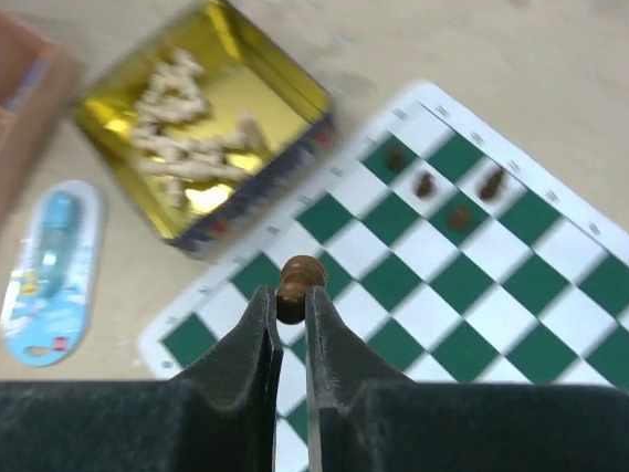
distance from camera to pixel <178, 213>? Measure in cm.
I'd estimate 41.0 centimeters.
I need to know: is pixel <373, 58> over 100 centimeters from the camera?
Nope.
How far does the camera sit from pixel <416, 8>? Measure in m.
0.449 meters or so.
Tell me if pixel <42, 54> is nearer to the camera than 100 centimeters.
Yep.
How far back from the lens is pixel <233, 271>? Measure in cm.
Approximately 39.3 centimeters.
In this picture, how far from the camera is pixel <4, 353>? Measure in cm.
Estimated at 40.2 centimeters.
